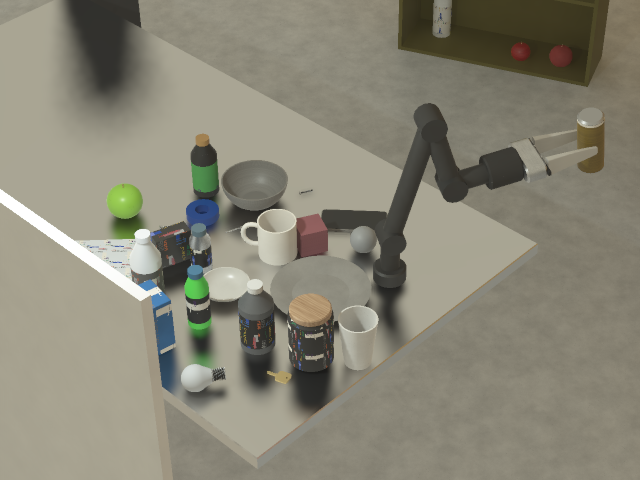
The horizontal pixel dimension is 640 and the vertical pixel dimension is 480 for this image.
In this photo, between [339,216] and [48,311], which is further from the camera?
[339,216]

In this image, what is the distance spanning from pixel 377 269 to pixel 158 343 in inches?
18.73

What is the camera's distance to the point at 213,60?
15.612ft

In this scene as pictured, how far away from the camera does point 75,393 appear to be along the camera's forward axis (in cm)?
239.2

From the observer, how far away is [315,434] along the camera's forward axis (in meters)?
3.439

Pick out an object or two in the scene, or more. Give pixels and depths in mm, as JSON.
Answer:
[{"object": "mug", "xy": [274, 236], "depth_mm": 2872}]

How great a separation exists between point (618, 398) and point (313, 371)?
115.0cm

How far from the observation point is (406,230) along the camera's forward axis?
3.005 m

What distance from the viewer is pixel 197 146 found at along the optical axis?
3.038 m

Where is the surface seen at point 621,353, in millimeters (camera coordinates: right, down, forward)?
(783, 295, 3643)

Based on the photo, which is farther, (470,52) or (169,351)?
(470,52)

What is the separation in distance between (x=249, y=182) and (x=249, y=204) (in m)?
0.121

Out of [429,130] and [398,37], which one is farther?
[398,37]

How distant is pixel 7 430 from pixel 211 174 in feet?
2.361

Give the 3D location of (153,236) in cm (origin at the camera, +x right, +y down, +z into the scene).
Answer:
(-34.2, -0.7, 288.1)

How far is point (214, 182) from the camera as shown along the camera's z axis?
3.087 metres

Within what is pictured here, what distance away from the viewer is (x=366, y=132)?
442.2 cm

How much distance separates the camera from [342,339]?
2642mm
